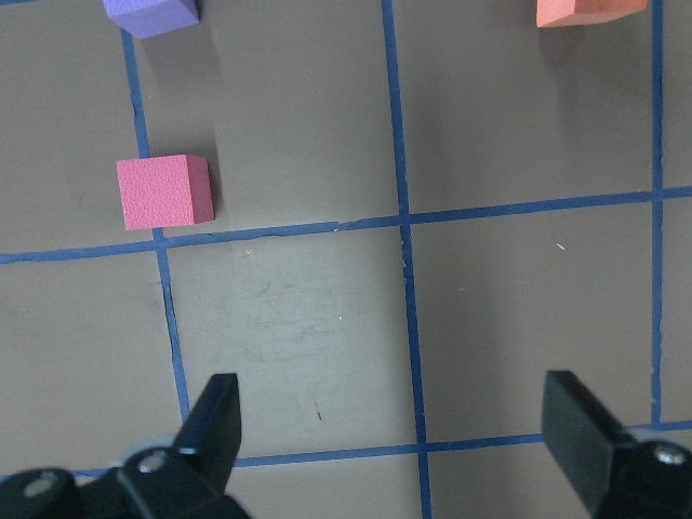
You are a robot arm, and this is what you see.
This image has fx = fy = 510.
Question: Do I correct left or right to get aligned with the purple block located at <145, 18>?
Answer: left

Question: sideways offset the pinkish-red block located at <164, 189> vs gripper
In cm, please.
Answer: left: 17.8 cm

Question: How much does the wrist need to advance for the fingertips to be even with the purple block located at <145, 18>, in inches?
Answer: approximately 11.9 in

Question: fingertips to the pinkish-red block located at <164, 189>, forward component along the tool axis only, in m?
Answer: approximately 0.276 m

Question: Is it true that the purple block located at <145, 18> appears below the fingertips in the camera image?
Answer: no

